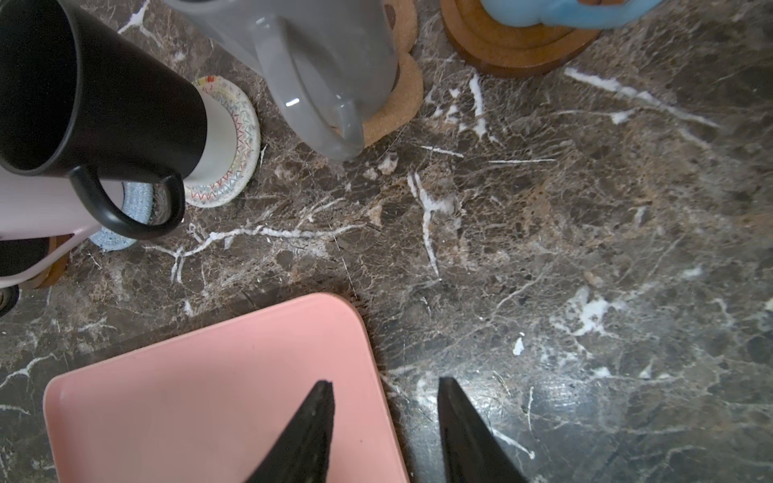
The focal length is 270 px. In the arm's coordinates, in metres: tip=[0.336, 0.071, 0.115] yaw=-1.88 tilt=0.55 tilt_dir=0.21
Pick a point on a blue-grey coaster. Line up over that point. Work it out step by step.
Blue-grey coaster: pixel (138, 192)
Spot straight below the gripper: (425, 314)
Error right in the image ≈ -0.271 m
Error up in the image ≈ 0.093 m
Image right, in the arm's axes = (cos(yaw), sin(yaw)) = (cos(-1.88), sin(-1.88)) = (-0.304, -0.953)
Image up, in the arm's axes = (-sin(yaw), cos(yaw)) = (0.953, -0.304)
Move = error right × image right + error up × image up = -0.271 × (-0.304, -0.953) + 0.093 × (0.953, -0.304) = (0.171, 0.230) m
Goal = tip + move = (0.336, 0.071) + (0.171, 0.230) = (0.507, 0.301) m
Distance to move = √(0.171² + 0.230²) = 0.287 m
Already lined up (within 0.02 m)? 0.287 ≥ 0.02, so no
